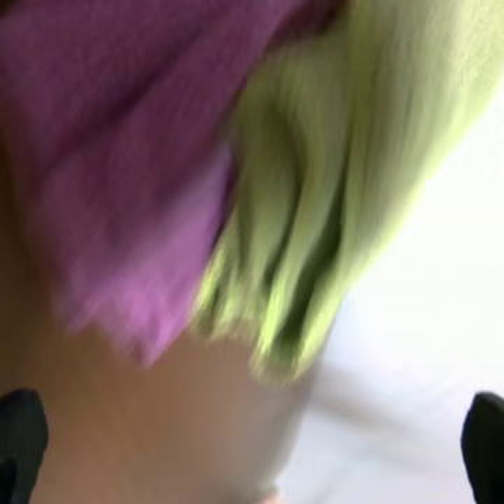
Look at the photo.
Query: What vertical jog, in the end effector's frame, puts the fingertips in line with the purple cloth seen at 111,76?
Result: The gripper should go 6.3 cm up.
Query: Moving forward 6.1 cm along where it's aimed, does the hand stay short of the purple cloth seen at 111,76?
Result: no
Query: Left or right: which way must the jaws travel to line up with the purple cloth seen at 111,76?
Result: Left, that's it.
